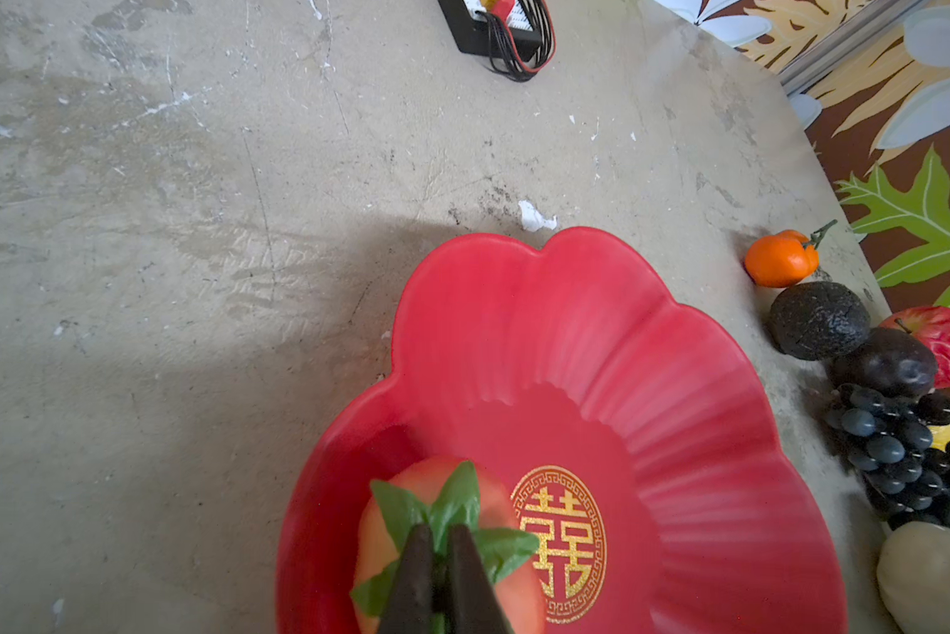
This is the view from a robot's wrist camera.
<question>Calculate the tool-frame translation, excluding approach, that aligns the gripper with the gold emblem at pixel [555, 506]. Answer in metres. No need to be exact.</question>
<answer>Right by 0.06 m; down by 0.08 m</answer>
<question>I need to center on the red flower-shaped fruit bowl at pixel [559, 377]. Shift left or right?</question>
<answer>Right</answer>
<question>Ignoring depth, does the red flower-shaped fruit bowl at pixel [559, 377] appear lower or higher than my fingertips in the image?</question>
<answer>Higher</answer>
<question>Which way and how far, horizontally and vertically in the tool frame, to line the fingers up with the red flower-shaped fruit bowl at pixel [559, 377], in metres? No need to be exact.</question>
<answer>Right by 0.07 m; down by 0.04 m</answer>
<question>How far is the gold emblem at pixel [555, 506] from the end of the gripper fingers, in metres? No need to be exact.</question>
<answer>Around 0.13 m</answer>
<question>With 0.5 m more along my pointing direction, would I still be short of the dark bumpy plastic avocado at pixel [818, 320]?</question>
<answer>No</answer>
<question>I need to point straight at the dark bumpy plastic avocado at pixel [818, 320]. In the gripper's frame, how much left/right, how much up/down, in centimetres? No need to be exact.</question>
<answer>Right by 28 cm; down by 6 cm</answer>
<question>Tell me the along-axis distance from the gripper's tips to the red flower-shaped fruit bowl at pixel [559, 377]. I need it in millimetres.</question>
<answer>Around 124 mm</answer>
